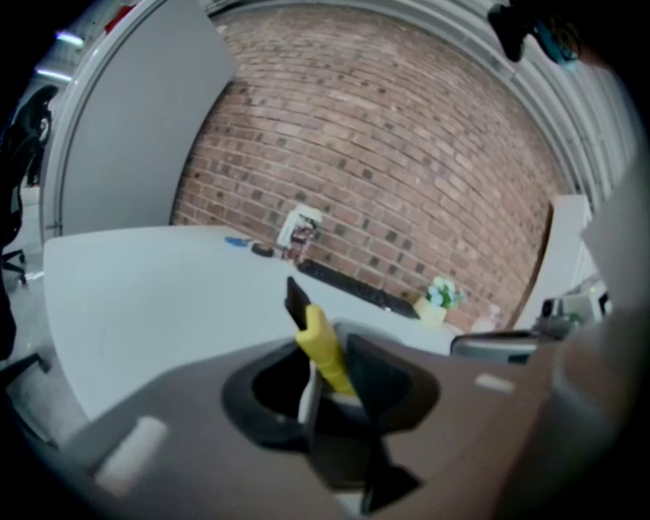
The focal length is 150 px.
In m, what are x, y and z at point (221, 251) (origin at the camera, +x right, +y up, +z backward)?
(-0.264, 0.022, -0.344)

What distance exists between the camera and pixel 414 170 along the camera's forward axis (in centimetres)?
48.9

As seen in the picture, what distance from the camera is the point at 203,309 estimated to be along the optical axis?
0.558 feet

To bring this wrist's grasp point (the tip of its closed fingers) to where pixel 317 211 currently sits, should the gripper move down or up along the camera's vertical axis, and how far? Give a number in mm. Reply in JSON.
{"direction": "up", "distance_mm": 196}

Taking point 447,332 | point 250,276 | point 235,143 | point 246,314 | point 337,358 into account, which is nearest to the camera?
point 337,358

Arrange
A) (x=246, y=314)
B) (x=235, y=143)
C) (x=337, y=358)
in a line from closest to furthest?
(x=337, y=358)
(x=246, y=314)
(x=235, y=143)

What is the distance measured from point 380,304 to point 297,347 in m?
0.413

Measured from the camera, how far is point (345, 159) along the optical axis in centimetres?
49.8

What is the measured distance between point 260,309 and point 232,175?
1.946ft

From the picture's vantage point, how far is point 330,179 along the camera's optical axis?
516 millimetres

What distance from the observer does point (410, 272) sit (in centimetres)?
57.2

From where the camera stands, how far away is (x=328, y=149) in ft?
1.616

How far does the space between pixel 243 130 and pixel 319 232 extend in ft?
1.819

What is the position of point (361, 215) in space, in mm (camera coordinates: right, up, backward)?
(127, 161, -538)

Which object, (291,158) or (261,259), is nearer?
(261,259)

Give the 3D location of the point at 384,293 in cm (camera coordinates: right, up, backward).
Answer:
(22.4, -12.8, -55.9)

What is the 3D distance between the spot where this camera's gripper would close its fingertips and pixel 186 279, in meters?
0.251

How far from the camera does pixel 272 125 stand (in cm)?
47.7

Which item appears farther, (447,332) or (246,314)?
(447,332)

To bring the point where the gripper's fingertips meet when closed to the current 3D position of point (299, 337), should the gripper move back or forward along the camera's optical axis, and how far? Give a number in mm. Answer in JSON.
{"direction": "back", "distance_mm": 30}

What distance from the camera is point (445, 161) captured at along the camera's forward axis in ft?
1.538

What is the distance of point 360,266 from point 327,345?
51.0cm

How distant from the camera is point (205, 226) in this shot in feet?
1.473

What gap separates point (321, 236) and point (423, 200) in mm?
419

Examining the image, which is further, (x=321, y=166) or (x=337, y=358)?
(x=321, y=166)

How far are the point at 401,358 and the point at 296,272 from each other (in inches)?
15.28

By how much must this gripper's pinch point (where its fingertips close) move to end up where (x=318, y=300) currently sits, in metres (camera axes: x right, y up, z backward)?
(-0.025, -0.037, -0.227)
